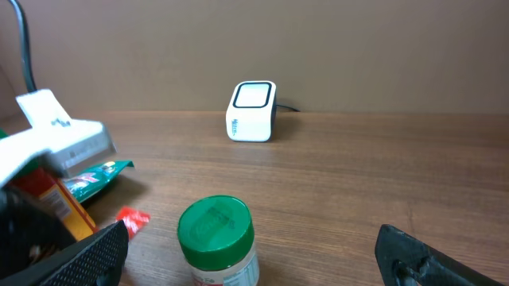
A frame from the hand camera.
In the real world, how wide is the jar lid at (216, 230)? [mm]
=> 60 millimetres, roughly.
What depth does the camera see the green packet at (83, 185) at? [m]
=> 0.37 metres or so.
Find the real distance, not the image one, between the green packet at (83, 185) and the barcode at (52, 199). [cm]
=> Roughly 13 centimetres.
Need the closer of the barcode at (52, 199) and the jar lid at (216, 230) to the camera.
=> The jar lid is the nearer one.
